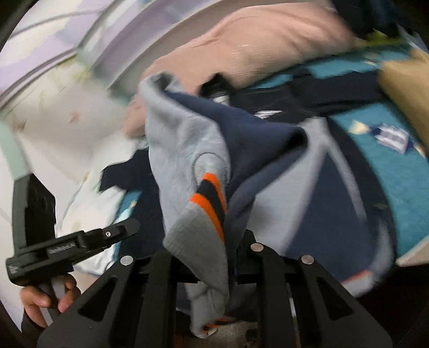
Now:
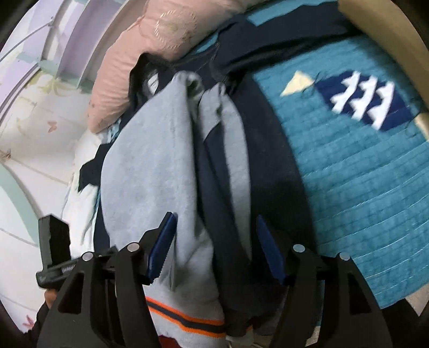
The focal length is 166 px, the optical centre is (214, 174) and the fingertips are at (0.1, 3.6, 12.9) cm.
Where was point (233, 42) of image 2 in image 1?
[310, 90]
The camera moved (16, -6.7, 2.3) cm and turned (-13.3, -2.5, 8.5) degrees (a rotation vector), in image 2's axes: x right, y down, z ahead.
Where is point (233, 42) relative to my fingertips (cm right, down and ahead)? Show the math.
In image 1: (310, 90)
Lens distortion: too large to triangulate
Depth by eye ≈ 19.8 cm
Right of the camera ≈ 2.9 cm
Down from the camera ≈ -20.8 cm
Offset = (right, down, depth) − fingertips = (2.9, -20.8, 19.8) − (0.1, 3.6, 12.9) = (2.8, -24.4, 6.9) cm
Is that point where the fingertips would close? no
